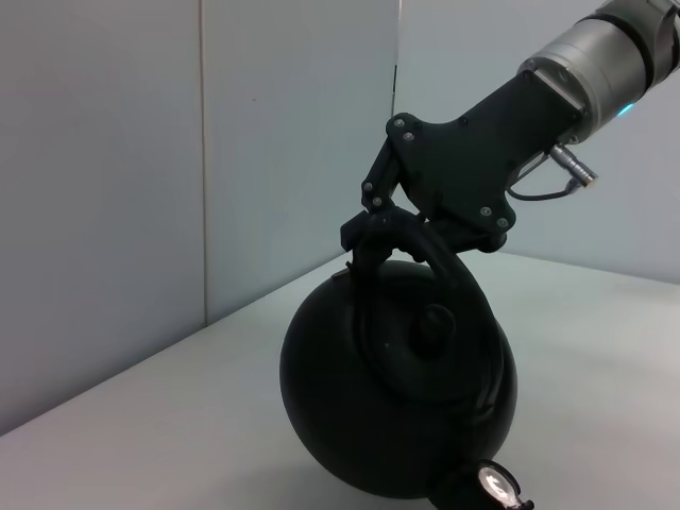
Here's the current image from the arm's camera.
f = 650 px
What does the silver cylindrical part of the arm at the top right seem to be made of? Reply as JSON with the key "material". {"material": "metal"}
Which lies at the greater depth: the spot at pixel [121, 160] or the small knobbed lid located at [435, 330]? The spot at pixel [121, 160] lies farther out.
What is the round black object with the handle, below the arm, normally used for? heating and serving hot water
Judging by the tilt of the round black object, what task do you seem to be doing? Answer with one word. Pouring
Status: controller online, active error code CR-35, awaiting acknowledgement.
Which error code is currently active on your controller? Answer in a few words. Error code CR-35
